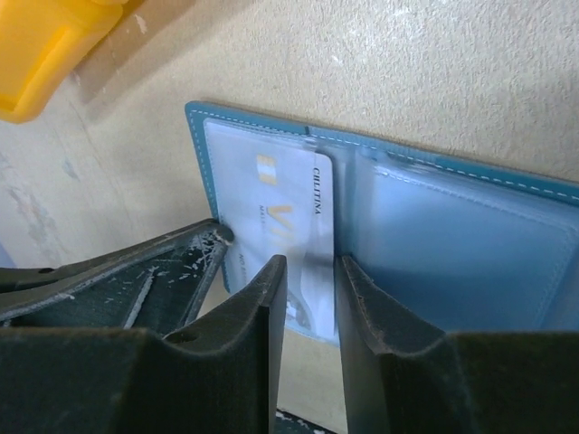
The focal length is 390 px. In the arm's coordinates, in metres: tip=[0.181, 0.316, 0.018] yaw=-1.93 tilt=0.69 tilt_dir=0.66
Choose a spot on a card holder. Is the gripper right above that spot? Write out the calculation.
Card holder: pixel (507, 249)
Where the gripper would land: (321, 254)
Gap right in the image ≈ 0.063 m
Gap up in the image ≈ 0.027 m
Image right, in the arm's axes = (cos(yaw), sin(yaw)) = (cos(-1.93), sin(-1.93)) = (-0.352, -0.936)
Image up, in the arm's axes = (-sin(yaw), cos(yaw)) = (0.936, -0.352)
Move = gap right × image right + gap up × image up = 0.063 × (-0.352, -0.936) + 0.027 × (0.936, -0.352) = (0.003, -0.068) m
Target = tip + move = (0.181, 0.316) + (0.003, -0.068) = (0.184, 0.248) m
Length of the move = √(0.003² + (-0.068)²) = 0.068 m
Lined up (within 0.02 m)? 0.068 ≥ 0.02, so no
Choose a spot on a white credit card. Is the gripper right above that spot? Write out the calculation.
White credit card: pixel (272, 176)
Where the gripper would land: (321, 254)
Gap right in the image ≈ -0.021 m
Gap up in the image ≈ 0.028 m
Image right, in the arm's axes = (cos(yaw), sin(yaw)) = (cos(-1.93), sin(-1.93)) = (-0.352, -0.936)
Image up, in the arm's axes = (-sin(yaw), cos(yaw)) = (0.936, -0.352)
Move = gap right × image right + gap up × image up = -0.021 × (-0.352, -0.936) + 0.028 × (0.936, -0.352) = (0.034, 0.010) m
Target = tip + move = (0.181, 0.316) + (0.034, 0.010) = (0.215, 0.326) m
Length of the move = √(0.034² + 0.010²) = 0.035 m
Lined up (within 0.02 m)? 0.035 ≥ 0.02, so no
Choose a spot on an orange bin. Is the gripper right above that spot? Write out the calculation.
Orange bin: pixel (5, 45)
Where the gripper would land: (321, 254)
Gap right in the image ≈ -0.107 m
Gap up in the image ≈ 0.073 m
Image right, in the arm's axes = (cos(yaw), sin(yaw)) = (cos(-1.93), sin(-1.93)) = (-0.352, -0.936)
Image up, in the arm's axes = (-sin(yaw), cos(yaw)) = (0.936, -0.352)
Move = gap right × image right + gap up × image up = -0.107 × (-0.352, -0.936) + 0.073 × (0.936, -0.352) = (0.106, 0.074) m
Target = tip + move = (0.181, 0.316) + (0.106, 0.074) = (0.287, 0.390) m
Length of the move = √(0.106² + 0.074²) = 0.129 m
Lined up (within 0.02 m)? 0.129 ≥ 0.02, so no
